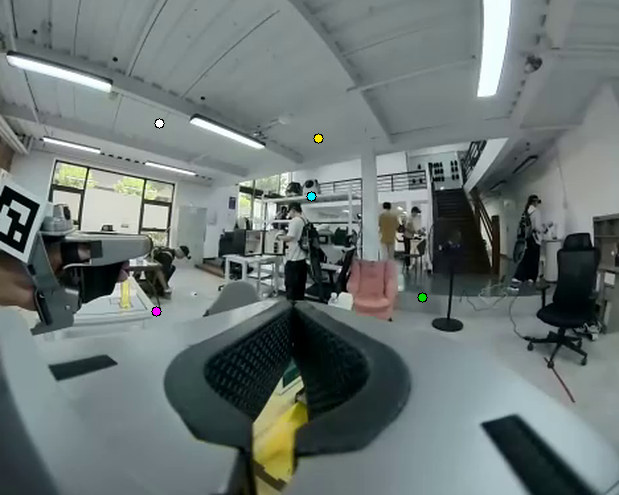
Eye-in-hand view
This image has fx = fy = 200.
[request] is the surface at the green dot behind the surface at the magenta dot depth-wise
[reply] Yes
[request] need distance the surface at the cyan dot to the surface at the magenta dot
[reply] I get 292 centimetres.
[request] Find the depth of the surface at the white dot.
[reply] I'd say 242 centimetres.
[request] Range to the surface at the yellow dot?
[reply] Looks like 320 centimetres.
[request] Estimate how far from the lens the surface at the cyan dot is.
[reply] Depth: 341 centimetres.
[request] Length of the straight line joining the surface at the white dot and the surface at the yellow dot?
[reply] About 282 centimetres apart.
